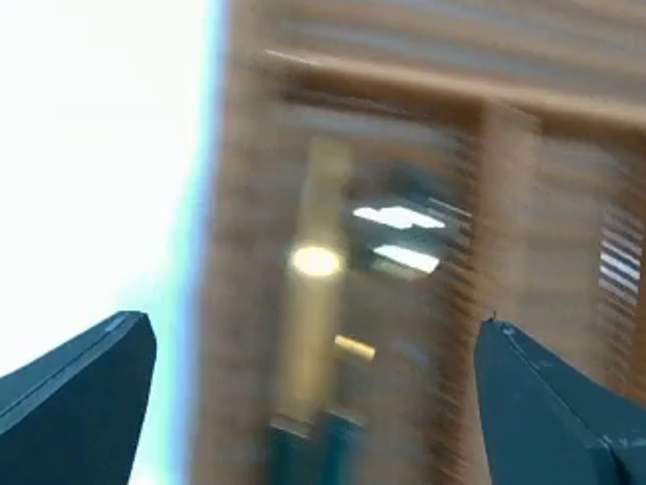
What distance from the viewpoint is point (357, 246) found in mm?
307

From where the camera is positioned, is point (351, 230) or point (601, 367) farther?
point (601, 367)

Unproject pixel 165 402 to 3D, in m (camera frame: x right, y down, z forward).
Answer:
(-0.059, 0.060, 0.294)

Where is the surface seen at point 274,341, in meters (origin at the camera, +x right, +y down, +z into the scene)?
(-0.018, 0.038, 0.298)

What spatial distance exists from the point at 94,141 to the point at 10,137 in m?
0.03

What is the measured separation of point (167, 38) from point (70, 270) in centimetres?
9.2

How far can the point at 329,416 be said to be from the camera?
305mm

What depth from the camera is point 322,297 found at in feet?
0.99

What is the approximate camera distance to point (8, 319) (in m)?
0.28

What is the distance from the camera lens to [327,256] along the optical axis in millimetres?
304

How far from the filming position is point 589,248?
34.0 cm

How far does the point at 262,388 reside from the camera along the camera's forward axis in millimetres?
297

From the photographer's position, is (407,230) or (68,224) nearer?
(68,224)

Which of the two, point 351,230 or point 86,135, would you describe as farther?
point 351,230

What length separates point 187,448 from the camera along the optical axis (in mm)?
296

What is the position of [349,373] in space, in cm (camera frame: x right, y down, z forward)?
(1.1, 5.2, 30.8)

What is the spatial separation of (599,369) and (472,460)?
0.258ft

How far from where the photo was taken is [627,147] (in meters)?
0.33

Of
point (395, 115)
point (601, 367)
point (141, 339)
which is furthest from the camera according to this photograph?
point (601, 367)

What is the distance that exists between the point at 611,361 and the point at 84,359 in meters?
0.28

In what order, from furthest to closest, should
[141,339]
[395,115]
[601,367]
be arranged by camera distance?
[601,367], [395,115], [141,339]

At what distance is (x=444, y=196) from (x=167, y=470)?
0.15 m

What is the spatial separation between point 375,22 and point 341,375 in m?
0.14
